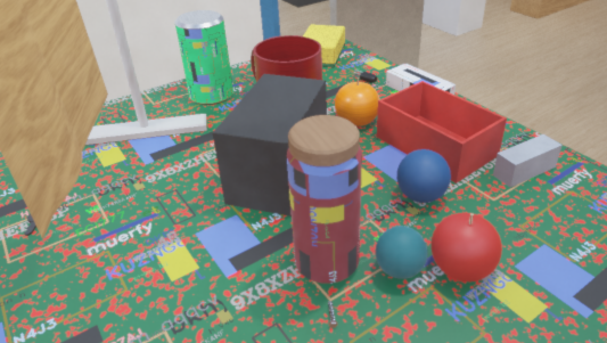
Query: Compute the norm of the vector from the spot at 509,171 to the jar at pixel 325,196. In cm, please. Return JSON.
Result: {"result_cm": 26.1}
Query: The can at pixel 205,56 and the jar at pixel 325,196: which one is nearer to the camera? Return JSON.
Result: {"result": "jar"}
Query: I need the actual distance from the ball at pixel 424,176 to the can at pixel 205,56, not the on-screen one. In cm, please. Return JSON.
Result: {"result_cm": 35.4}
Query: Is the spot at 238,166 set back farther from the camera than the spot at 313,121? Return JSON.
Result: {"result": true}
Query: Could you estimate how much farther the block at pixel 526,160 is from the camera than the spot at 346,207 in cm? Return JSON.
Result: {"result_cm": 13.4}
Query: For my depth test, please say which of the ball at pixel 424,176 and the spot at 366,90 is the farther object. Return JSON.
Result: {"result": "spot at 366,90"}
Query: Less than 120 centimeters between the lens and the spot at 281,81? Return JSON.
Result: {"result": true}
